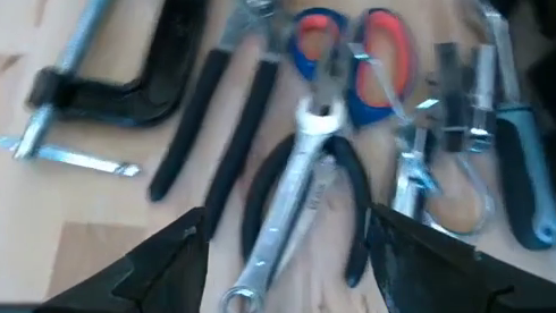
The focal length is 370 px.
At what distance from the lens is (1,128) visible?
20.1 centimetres

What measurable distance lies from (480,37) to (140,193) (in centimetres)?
25.3

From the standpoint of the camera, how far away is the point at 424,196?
200 millimetres

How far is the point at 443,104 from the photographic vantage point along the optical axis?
8.56 inches

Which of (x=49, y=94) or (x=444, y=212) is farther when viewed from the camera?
(x=444, y=212)

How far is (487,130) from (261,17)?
15.2cm

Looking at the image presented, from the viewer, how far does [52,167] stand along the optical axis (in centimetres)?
19.6

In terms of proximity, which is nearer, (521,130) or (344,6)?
(521,130)

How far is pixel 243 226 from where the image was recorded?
19.2 cm

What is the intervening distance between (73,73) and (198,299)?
0.18 metres

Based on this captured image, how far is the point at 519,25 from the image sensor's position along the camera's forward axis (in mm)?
252

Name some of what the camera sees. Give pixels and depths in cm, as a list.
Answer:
- combination wrench [284, 231]: 18.8 cm

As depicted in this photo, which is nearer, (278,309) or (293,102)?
(278,309)

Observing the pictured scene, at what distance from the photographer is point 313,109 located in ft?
0.68

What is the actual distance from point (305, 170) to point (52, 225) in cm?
13.8

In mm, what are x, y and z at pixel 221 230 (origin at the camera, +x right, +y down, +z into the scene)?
(-31, 40, 197)

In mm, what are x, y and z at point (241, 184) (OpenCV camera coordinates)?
(-21, 16, 208)

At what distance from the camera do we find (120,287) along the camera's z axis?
0.06 meters
